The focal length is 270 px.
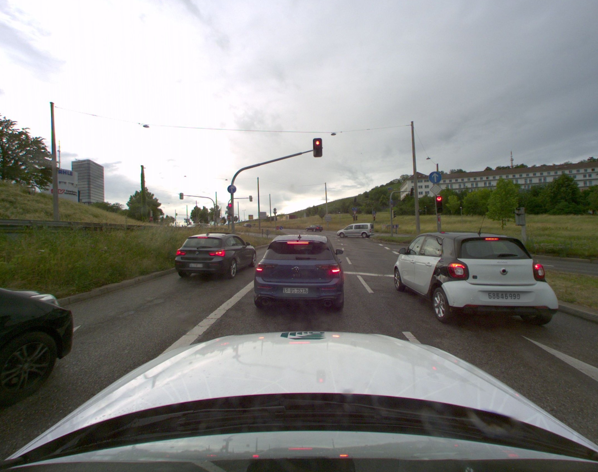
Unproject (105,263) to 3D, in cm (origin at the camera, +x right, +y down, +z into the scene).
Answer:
(-531, 75, 737)

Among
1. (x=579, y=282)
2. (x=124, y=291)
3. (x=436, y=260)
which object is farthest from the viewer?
(x=579, y=282)

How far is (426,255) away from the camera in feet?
17.6

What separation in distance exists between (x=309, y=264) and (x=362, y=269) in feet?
21.0

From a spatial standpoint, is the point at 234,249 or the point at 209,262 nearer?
the point at 209,262

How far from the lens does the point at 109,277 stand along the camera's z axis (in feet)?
23.7

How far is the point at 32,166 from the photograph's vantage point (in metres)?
31.4

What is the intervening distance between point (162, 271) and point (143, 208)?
140 feet

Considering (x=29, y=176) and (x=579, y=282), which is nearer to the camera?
(x=579, y=282)

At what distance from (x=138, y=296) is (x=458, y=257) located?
671 cm

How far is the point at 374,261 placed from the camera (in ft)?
43.6

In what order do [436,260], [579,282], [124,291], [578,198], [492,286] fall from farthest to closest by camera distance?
[578,198]
[579,282]
[124,291]
[436,260]
[492,286]

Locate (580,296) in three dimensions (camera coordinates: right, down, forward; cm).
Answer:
(593, 125, 570)

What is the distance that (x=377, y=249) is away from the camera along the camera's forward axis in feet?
65.8

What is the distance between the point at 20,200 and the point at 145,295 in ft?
104

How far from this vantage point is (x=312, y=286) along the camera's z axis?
188 inches

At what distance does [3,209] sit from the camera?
22146 millimetres

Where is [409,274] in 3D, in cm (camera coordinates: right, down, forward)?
(250, 86, 610)

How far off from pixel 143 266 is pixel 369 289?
7039mm

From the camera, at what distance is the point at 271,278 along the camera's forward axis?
4881 millimetres

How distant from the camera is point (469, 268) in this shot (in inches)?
170

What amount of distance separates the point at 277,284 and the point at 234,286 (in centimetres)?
293

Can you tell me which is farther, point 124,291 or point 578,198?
point 578,198
